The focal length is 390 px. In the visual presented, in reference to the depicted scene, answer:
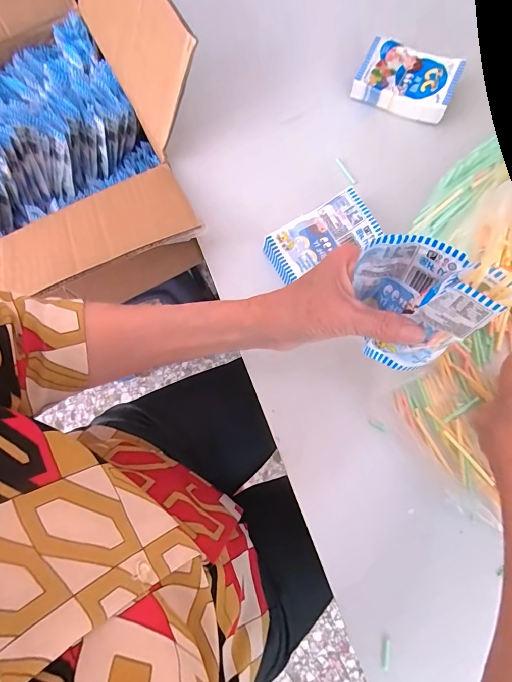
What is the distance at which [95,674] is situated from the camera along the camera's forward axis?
0.616 feet

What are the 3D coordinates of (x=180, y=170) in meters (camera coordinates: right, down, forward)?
(-0.088, -0.198, 0.455)

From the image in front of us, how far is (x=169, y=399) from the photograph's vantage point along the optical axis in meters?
0.568

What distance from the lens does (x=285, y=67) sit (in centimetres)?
118.0

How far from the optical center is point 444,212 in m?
0.366

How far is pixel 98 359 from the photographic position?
1.001ft

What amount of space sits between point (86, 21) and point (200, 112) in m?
0.811

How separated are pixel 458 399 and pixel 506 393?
7.4cm

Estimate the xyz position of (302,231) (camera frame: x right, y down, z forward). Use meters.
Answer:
(0.048, -0.113, 0.405)

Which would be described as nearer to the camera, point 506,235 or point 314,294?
point 314,294

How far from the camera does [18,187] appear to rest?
514mm

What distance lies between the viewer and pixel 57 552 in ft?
0.703

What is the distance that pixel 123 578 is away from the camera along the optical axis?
0.742ft

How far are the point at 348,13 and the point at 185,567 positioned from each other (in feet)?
4.407

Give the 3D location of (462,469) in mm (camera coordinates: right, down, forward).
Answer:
(183, 114, 347)

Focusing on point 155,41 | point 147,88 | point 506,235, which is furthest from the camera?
point 147,88

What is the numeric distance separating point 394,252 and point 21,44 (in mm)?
572

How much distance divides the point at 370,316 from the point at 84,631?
9.49 inches

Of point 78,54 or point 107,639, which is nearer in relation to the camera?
point 107,639

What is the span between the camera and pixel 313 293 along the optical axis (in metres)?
0.278

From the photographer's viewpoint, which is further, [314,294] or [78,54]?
[78,54]

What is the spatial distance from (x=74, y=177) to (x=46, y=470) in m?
0.466

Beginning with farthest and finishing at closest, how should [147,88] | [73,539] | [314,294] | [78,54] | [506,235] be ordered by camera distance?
[78,54]
[147,88]
[506,235]
[314,294]
[73,539]
